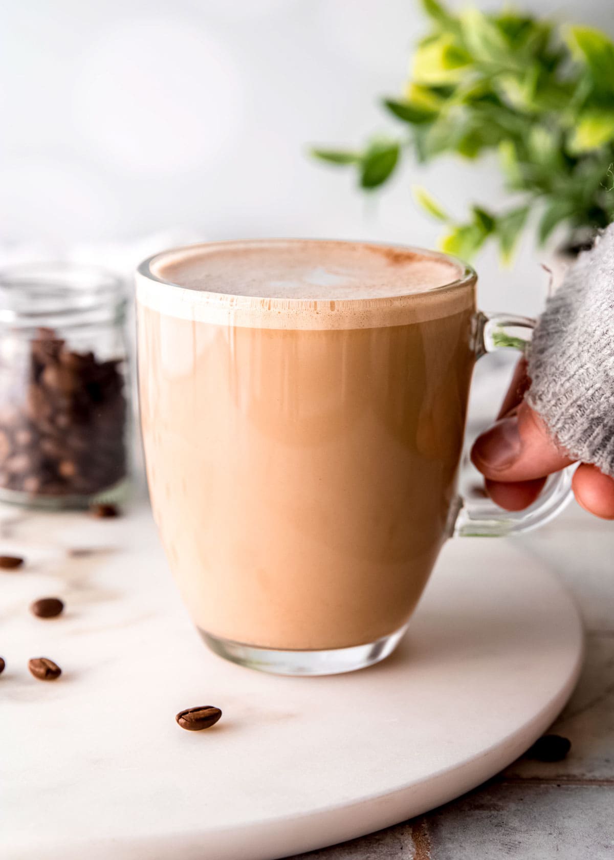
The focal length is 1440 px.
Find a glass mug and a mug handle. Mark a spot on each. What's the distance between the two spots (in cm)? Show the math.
Glass mug: at (312, 439), depth ~ 33.4 cm
Mug handle: at (555, 483), depth ~ 38.3 cm
Offset in the image plane ~ 6.6 cm
Depth offset = 38.3 - 33.4 = 4.9 cm
Distance = sqrt(offset in the image plane**2 + depth offset**2) = sqrt(6.6**2 + 4.9**2) = 8.2 cm
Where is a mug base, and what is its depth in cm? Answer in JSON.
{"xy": [304, 657], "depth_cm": 36.0}
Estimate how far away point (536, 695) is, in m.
0.353
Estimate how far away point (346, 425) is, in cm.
33.4
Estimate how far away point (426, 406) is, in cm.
34.6
